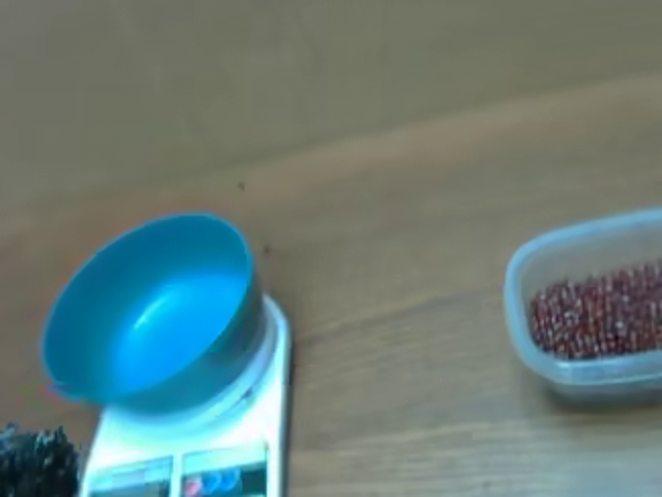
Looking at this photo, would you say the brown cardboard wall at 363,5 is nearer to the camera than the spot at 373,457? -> no
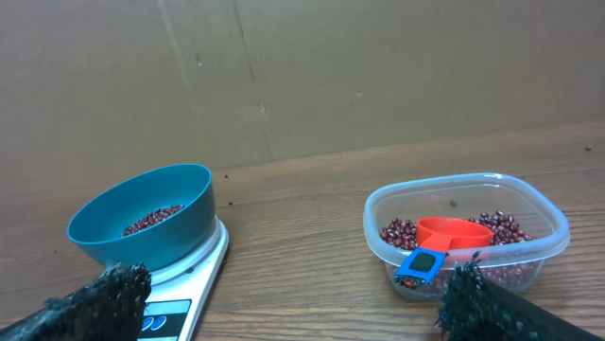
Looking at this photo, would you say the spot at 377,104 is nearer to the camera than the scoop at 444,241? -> no
